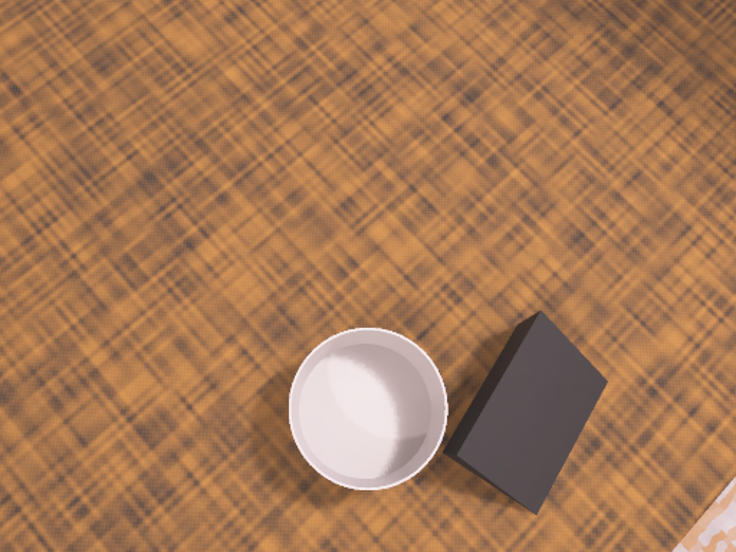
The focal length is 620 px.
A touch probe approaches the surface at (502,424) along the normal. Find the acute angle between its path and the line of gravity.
36°
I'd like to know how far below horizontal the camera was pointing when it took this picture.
75°
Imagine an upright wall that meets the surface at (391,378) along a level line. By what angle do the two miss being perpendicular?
0°
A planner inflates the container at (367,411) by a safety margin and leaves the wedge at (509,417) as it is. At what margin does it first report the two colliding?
0.3in
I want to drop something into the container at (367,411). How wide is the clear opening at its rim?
2.8in
